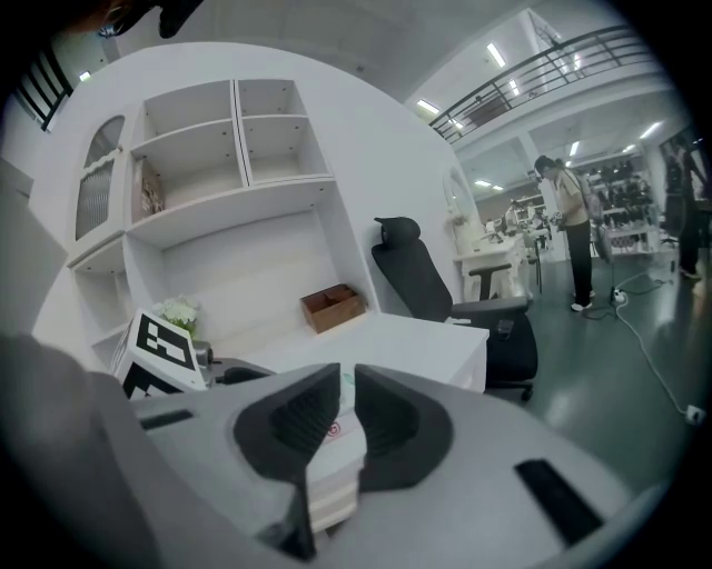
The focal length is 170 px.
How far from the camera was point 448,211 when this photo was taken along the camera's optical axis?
1303mm

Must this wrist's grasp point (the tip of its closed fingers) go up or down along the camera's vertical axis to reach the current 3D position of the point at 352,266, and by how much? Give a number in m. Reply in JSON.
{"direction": "up", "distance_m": 0.118}

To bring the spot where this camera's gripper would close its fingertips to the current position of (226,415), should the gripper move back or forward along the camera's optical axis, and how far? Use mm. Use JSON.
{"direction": "back", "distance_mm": 63}

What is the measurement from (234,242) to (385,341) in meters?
0.654

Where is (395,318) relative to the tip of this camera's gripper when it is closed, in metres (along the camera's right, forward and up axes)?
(0.152, 0.397, -0.056)

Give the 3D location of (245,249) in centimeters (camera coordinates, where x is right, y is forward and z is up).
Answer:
(-41.3, 60.6, 13.5)

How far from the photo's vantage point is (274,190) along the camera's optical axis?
0.465 m

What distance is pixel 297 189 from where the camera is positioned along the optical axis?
51.2cm

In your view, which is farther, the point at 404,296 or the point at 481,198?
the point at 481,198

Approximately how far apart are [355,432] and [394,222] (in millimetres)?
834

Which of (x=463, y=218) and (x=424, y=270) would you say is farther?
(x=463, y=218)

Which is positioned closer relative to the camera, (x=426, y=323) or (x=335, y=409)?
(x=335, y=409)

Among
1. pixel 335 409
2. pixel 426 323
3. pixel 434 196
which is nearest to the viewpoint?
pixel 335 409

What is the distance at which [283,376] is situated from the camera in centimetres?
8.3

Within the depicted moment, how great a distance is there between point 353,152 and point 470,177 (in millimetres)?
3974

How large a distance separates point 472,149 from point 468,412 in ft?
14.708

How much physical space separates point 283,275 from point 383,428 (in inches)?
26.54

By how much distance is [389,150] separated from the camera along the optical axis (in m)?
1.018

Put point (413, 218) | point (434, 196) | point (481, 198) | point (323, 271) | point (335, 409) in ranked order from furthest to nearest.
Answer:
point (481, 198), point (434, 196), point (413, 218), point (323, 271), point (335, 409)

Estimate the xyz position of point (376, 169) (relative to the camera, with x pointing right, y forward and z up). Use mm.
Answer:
(177, 940, 721)

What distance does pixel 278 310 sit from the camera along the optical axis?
25.78 inches

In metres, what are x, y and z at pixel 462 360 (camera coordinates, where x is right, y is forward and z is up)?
(0.188, 0.233, -0.128)

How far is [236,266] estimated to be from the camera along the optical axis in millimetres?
589

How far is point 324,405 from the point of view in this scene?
0.087 meters

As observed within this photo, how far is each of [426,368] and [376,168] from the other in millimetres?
1115

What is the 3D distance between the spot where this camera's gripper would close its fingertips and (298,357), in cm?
38.7

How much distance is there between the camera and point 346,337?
481 millimetres
